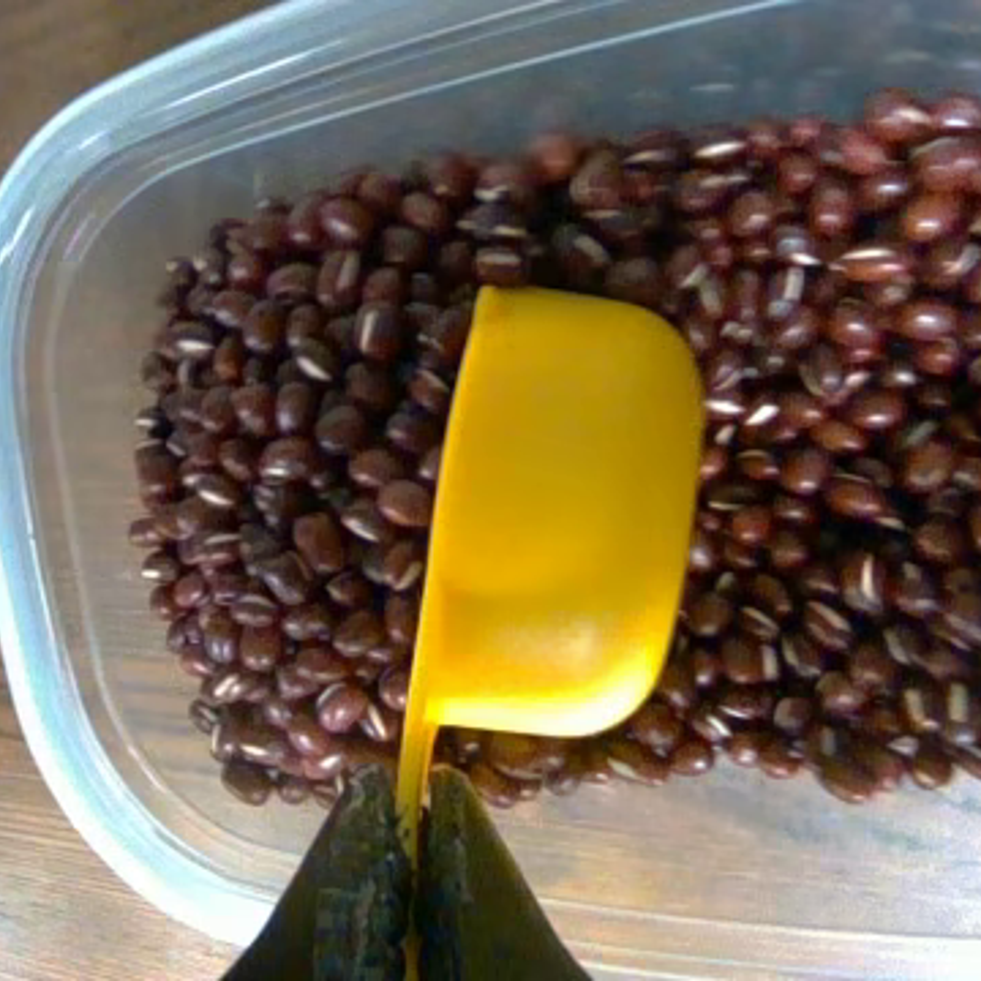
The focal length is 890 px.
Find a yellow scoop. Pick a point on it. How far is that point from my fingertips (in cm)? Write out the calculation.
Where the fingertips would meet: pixel (418, 814), depth ≈ 9.5 cm
Yellow scoop: pixel (565, 502), depth ≈ 10.5 cm
Forward = object depth − fingertip depth = 10.5 − 9.5 = 1.0 cm
Right of the fingertips ≈ 1.7 cm
Down from the fingertips ≈ -3.3 cm
Straight-line distance = √(forward² + right² + down²) = √(1.0² + 1.7² + (-3.3)²) = 3.8 cm
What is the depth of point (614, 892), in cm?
17.8
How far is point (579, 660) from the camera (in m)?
0.105
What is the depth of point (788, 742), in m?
0.123
